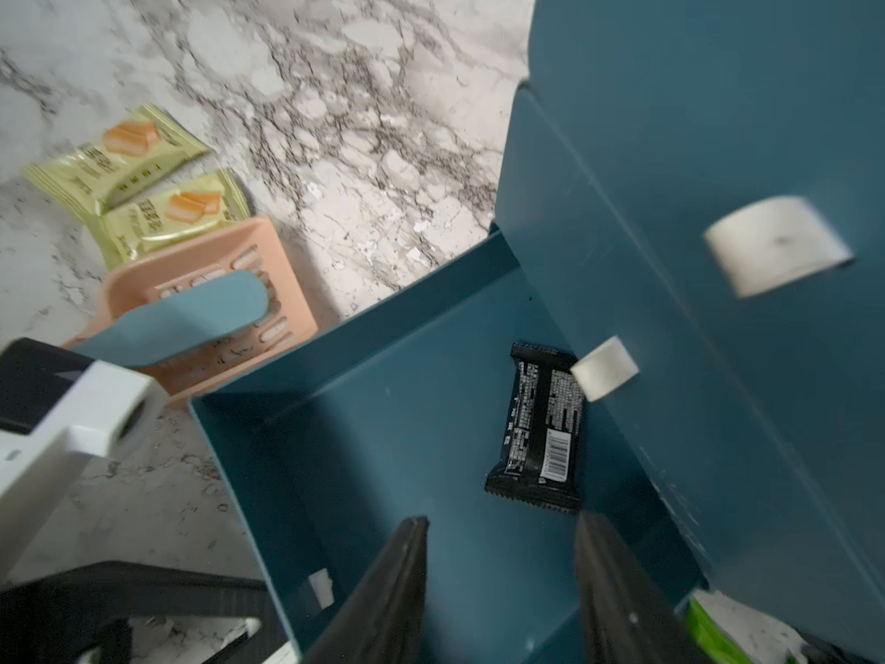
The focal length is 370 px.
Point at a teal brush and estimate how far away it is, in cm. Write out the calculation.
Position in the image: (188, 316)
Endpoints: (161, 299), (182, 355)
Apparent span = √((182 - 161)² + (355 - 299)²) = 60 px
Real span ≈ 3.3 cm
Depth = focal length × real span / apparent span = 370 × 3.3 / 60 = 20.4 cm
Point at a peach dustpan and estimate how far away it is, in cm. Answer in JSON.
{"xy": [188, 263], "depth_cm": 23.0}
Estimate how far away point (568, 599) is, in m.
0.206
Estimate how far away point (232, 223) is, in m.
0.239
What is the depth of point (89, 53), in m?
0.285
